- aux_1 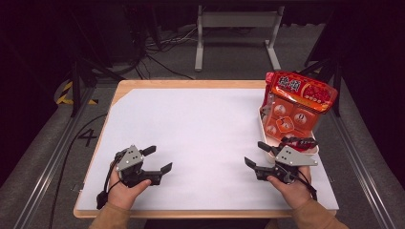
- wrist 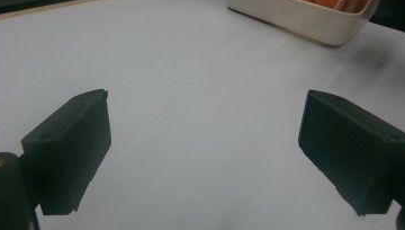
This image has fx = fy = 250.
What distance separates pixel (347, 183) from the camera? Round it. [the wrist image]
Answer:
3 inches
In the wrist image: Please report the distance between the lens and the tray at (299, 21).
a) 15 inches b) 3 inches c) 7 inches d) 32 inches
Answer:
a
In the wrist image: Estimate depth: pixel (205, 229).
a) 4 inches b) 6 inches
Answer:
b
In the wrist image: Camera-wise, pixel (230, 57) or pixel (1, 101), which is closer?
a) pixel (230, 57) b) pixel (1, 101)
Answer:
b
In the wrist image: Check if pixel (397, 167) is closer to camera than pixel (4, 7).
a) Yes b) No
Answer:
a
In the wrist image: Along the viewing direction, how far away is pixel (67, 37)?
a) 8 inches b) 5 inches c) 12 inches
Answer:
c
